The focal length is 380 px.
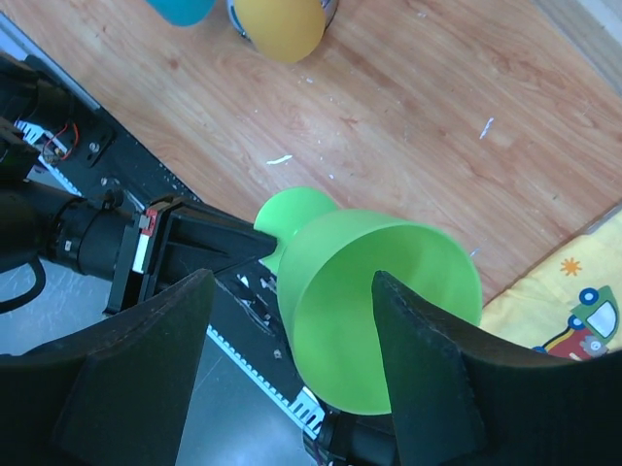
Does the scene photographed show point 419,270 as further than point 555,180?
No

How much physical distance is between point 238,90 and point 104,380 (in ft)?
1.591

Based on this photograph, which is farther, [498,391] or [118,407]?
[118,407]

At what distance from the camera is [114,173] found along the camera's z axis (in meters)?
0.544

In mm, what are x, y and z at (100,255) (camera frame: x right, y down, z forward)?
(-151, 19, 274)

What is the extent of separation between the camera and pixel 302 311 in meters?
0.206

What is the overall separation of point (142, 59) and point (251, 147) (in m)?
0.214

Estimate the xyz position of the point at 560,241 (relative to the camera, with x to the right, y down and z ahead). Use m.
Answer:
(0.279, 0.012, 0.415)

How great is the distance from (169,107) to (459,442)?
549 mm

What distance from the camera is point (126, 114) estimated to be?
0.543m

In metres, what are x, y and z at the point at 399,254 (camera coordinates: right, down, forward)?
(0.052, 0.014, 0.215)

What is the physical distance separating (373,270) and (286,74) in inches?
13.81

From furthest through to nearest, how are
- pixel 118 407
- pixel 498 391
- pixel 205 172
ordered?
pixel 205 172
pixel 118 407
pixel 498 391

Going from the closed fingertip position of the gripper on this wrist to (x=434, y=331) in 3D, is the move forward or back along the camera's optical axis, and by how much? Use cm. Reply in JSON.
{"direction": "back", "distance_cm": 6.2}

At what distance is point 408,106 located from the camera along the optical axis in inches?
17.76

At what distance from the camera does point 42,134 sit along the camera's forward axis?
1.895 ft

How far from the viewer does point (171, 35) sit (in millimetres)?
524

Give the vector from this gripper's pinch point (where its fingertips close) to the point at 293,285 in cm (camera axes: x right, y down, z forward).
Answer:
(0.0, 0.6, 2.6)

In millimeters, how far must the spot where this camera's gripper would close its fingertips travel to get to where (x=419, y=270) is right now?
93

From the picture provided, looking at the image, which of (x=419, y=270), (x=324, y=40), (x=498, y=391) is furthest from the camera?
(x=324, y=40)

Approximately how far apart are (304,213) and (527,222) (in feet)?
0.921

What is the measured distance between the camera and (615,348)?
39.4cm

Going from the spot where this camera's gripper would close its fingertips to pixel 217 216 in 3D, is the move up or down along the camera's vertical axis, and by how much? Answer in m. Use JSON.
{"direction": "up", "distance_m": 0.031}

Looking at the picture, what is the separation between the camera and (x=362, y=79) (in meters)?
0.464

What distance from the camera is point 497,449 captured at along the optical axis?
61mm

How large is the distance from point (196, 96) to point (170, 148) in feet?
0.262
